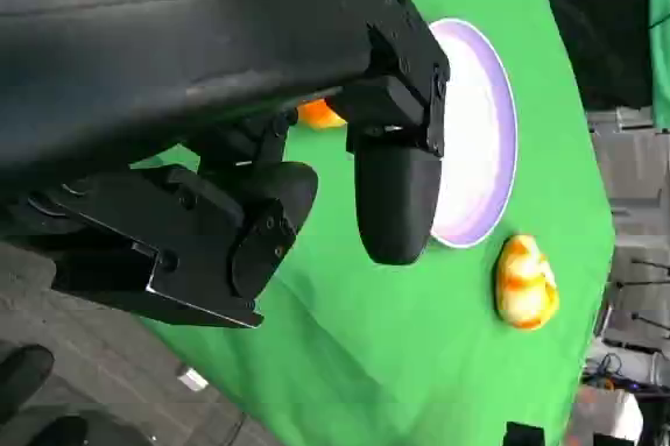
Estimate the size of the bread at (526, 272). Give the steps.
True size ≈ 10.2 cm
Edges: (526, 234), (526, 330)
Apparent size = 330 - 234 = 96 px
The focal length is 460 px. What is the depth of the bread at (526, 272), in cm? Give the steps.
Distance from the camera = focal length · true size / apparent size = 460 · 10.2 / 96 = 48.9 cm
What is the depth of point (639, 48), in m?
0.93
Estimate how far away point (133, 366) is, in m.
0.87
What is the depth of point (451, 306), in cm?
42.7
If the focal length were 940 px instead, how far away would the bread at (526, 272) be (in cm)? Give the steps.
Distance from the camera = focal length · true size / apparent size = 940 · 10.2 / 96 = 99.9 cm
